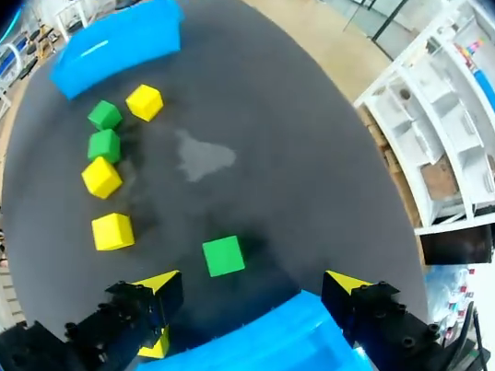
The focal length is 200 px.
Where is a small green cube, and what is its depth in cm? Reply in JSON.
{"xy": [222, 256], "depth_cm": 15.0}
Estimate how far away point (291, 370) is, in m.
0.16
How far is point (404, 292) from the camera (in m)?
0.21
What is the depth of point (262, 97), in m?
0.22
